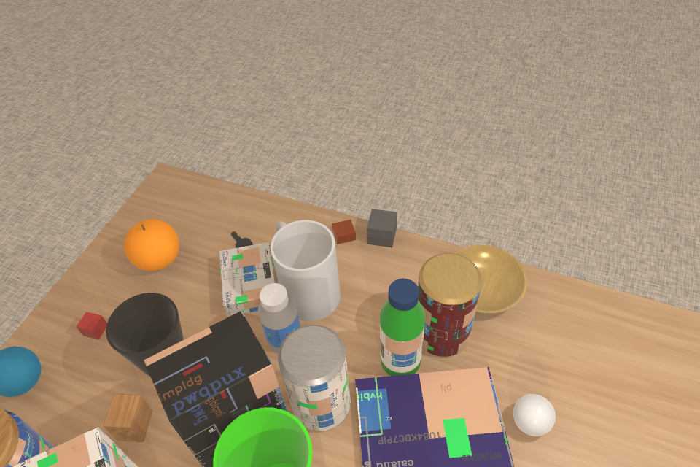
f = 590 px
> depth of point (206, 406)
20.1 inches
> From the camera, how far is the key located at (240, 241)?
32.1 inches
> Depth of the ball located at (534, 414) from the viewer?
23.8 inches
